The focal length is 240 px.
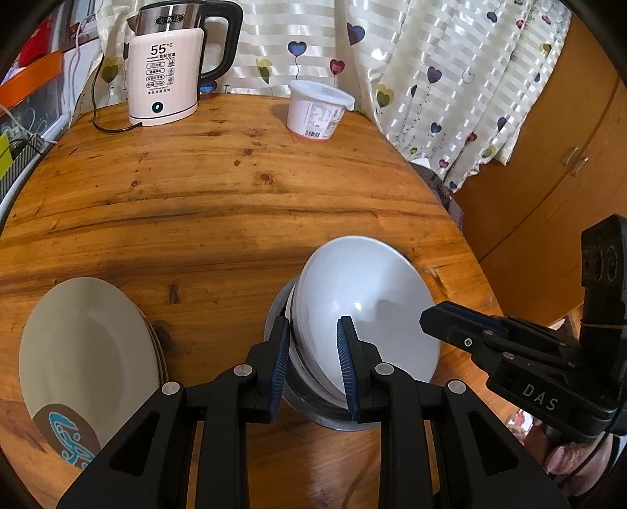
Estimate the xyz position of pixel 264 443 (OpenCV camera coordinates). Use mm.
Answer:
(-35, 134, 139)

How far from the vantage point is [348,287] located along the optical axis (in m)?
0.168

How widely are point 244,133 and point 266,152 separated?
0.221ft

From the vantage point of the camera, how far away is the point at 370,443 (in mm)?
156

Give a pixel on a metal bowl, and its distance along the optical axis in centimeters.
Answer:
(314, 411), 12.7 centimeters

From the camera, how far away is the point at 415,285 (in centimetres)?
16.9

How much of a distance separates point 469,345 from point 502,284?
0.969 m

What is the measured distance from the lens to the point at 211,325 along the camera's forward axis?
0.586 ft

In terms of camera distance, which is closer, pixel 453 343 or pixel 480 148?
pixel 453 343

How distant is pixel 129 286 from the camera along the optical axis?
16.9 cm

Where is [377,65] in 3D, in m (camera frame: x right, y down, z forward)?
(0.159, -0.473, 0.416)

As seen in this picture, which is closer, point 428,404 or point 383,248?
point 428,404

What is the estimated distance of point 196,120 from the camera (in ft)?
1.125

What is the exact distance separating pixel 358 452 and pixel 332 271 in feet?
0.500

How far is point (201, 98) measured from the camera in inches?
15.84

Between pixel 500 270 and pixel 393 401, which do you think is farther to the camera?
pixel 500 270

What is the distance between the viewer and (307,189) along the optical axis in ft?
0.998

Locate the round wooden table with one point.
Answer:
(196,204)

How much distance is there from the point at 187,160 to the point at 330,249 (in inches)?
10.01
